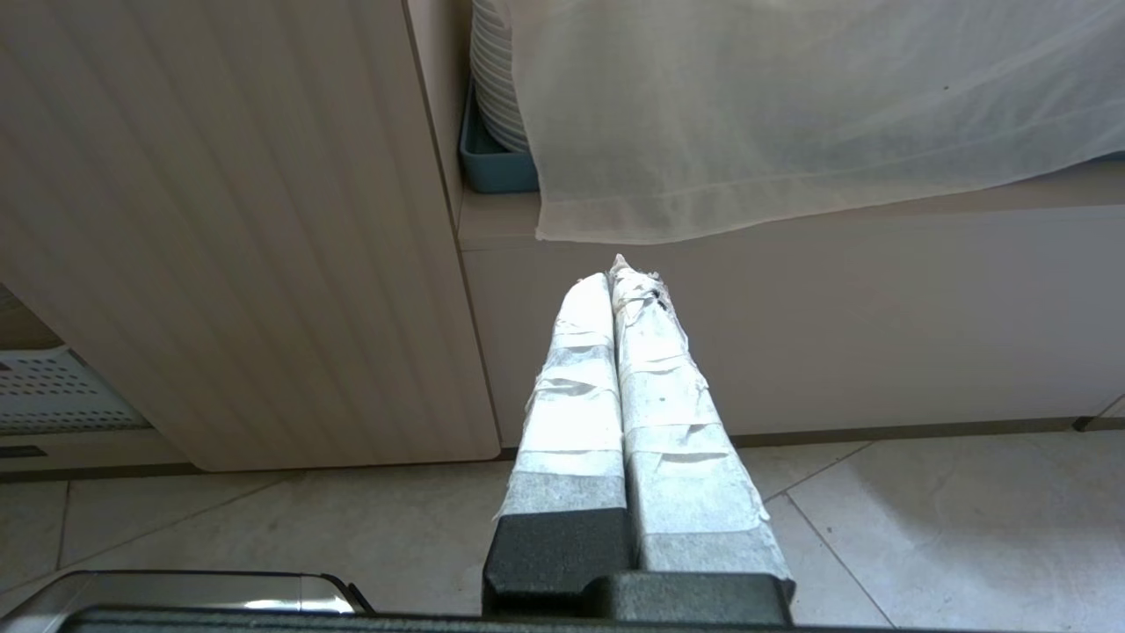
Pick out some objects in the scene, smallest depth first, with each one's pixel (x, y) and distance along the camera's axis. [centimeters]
- beige wooden cabinet: [238, 214], 45.3 cm
- white fabric curtain: [647, 121], 45.5 cm
- blue plastic tray: [489, 167], 50.9 cm
- white plastic basket: [48, 390], 66.9 cm

